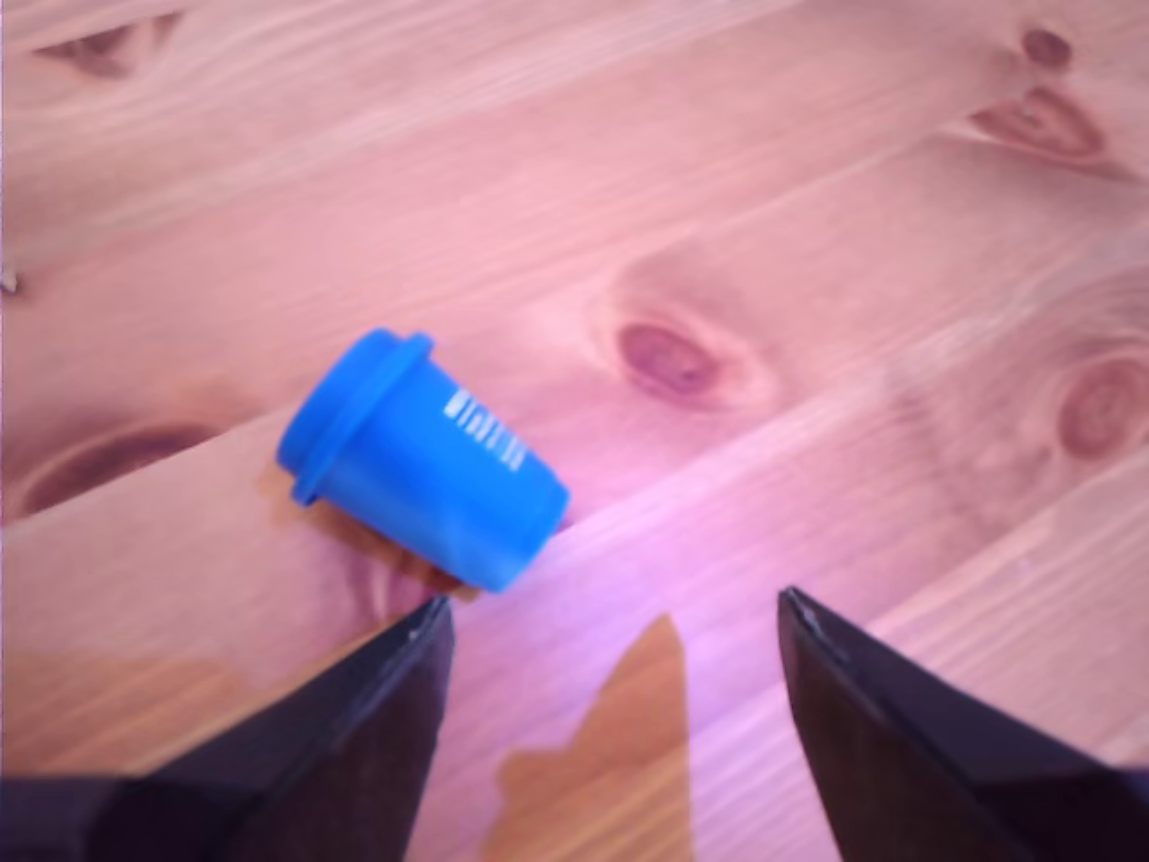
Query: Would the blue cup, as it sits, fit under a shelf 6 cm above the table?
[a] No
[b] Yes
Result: [b] Yes
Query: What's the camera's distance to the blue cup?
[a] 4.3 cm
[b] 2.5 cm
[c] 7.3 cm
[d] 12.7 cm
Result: [d] 12.7 cm
